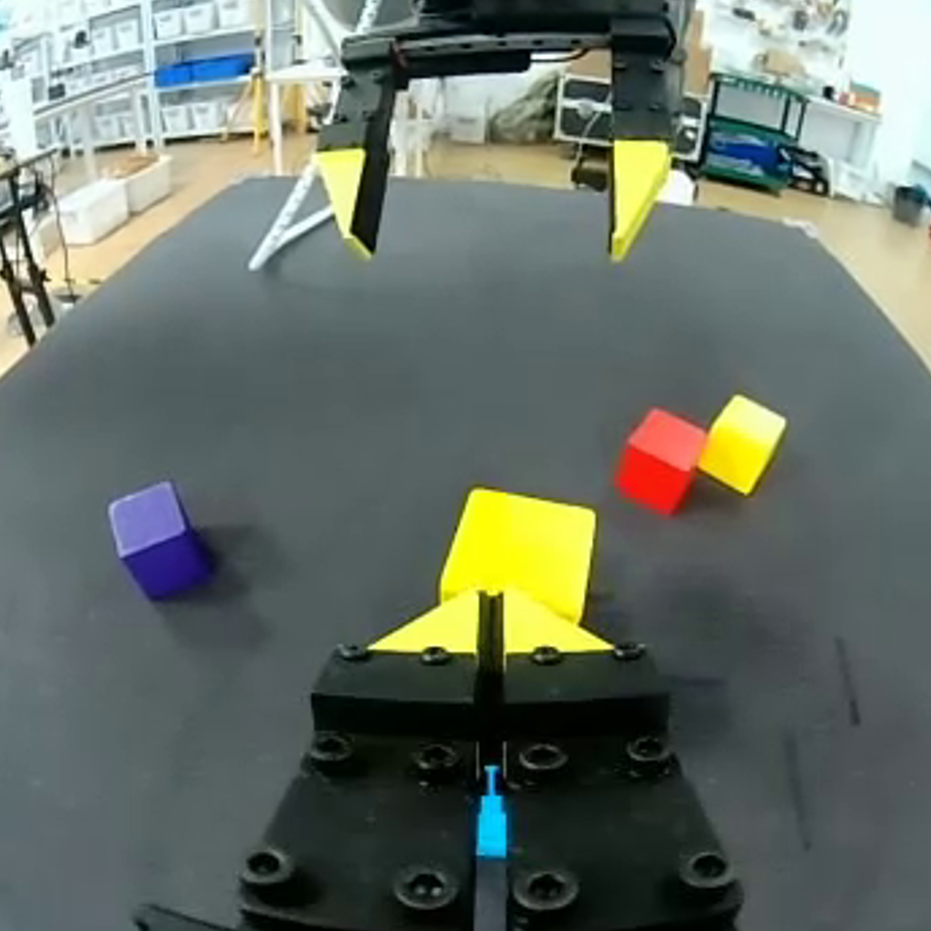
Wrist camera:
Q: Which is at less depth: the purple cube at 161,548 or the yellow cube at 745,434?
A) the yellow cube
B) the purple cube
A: B)
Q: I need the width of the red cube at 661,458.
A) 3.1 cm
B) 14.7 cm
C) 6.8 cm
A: A)
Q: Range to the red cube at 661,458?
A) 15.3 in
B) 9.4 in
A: B)
